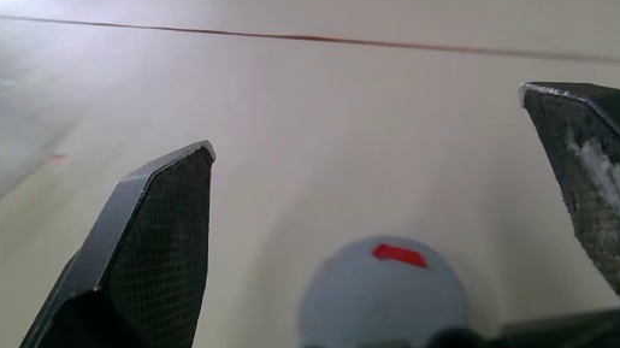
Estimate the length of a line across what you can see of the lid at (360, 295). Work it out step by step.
Physical size ≈ 4.0 cm
Edge pixels: (300, 303), (461, 283)
Size in pixels = √((461 − 300)² + (303 − 283)²) = 162 px
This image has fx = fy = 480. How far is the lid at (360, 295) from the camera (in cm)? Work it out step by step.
Depth = focal length × physical size / size in pixels = 480 × 4.0 / 162 = 11.9 cm
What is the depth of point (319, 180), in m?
0.173
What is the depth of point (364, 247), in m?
0.129
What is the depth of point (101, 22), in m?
0.371
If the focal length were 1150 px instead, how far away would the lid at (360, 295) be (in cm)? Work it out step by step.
Depth = focal length × physical size / size in pixels = 1150 × 4.0 / 162 = 28.4 cm
